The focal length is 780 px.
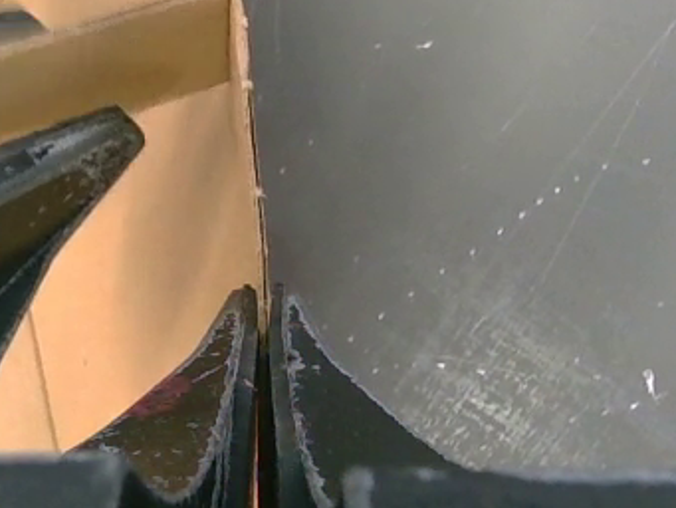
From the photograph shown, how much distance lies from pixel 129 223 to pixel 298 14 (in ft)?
0.47

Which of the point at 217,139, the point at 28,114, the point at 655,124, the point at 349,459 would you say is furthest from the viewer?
the point at 655,124

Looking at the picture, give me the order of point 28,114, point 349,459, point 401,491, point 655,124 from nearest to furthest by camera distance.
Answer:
point 401,491 < point 349,459 < point 28,114 < point 655,124

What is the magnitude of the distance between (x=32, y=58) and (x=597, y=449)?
0.27 metres

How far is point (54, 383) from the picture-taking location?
227 millimetres

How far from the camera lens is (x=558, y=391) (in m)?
0.32

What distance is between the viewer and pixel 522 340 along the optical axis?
32.0 centimetres

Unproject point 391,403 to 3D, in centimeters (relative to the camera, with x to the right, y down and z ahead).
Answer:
(2.1, 6.0, 32.3)

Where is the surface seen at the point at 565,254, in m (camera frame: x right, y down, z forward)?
(0.091, 0.000, 0.317)

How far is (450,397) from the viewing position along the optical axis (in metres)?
0.32

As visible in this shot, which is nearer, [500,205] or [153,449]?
[153,449]

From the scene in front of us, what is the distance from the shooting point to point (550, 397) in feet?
1.05

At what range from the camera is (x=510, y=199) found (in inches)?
12.47

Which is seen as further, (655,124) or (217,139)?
(655,124)

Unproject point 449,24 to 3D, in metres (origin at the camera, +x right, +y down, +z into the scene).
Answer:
(0.045, -0.093, 0.314)

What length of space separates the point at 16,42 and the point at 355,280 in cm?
20.2

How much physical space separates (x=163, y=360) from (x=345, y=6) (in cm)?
17.7

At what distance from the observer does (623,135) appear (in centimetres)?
31.4

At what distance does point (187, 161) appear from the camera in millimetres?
197

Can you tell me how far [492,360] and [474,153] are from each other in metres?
0.08

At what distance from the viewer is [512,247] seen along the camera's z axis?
31.8 centimetres

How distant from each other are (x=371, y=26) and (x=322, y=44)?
0.071 ft
